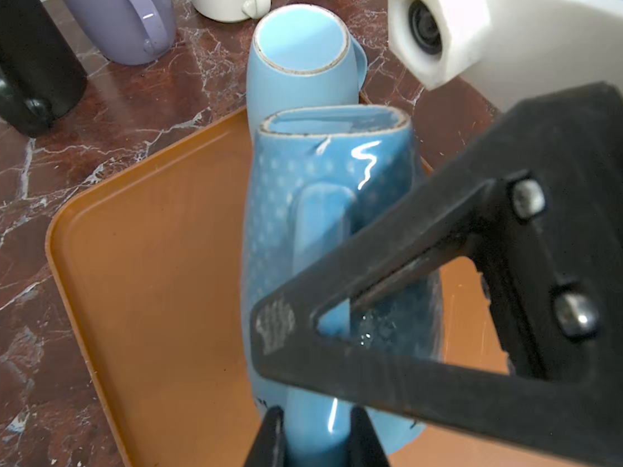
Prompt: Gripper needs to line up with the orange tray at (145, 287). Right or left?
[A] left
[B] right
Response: A

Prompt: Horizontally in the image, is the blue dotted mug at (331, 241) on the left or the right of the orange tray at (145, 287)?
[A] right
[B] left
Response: A

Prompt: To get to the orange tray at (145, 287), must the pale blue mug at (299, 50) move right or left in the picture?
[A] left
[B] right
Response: A

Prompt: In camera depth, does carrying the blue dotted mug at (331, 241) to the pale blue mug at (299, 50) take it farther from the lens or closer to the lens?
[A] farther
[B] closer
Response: A

